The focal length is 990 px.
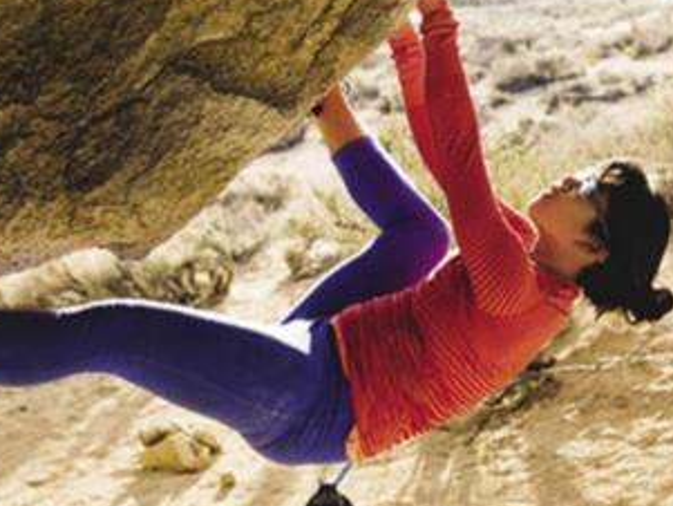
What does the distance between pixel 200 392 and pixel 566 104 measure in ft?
40.1

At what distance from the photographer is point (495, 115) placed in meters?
14.3

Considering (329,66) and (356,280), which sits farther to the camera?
(356,280)

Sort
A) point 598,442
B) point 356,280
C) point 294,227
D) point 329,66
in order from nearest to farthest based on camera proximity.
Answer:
1. point 329,66
2. point 356,280
3. point 598,442
4. point 294,227

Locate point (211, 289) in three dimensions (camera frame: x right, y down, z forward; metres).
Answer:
(-0.98, 0.29, 7.78)

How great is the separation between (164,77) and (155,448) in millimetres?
3476

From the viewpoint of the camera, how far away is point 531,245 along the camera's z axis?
281 centimetres

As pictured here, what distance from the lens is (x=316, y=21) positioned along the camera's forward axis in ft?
7.71

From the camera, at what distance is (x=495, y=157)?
7.34m

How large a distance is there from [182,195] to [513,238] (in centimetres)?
84

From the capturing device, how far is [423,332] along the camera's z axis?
260cm

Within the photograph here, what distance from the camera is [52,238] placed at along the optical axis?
2.43m

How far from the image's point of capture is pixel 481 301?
248cm

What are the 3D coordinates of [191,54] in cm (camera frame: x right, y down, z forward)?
(-34, -46, 230)

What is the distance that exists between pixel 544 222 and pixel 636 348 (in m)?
2.90

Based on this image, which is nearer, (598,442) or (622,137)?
(598,442)

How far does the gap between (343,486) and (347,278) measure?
228 cm

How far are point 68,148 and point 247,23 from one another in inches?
19.9

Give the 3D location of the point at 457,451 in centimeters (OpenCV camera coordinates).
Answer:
(60, 99, 499)

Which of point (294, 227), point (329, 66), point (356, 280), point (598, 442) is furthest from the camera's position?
point (294, 227)

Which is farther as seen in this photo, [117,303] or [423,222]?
[423,222]

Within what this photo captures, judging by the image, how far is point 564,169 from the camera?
813cm

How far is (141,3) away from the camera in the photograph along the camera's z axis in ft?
7.11
